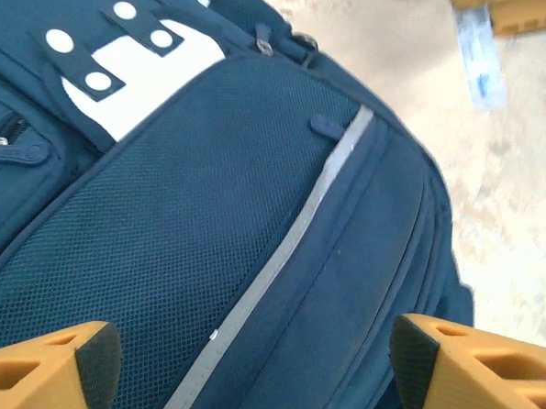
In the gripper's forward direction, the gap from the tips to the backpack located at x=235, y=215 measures 9.8 centimeters.
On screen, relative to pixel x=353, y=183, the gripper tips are lower.
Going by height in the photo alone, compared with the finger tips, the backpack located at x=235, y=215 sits higher.
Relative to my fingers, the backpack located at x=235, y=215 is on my left.
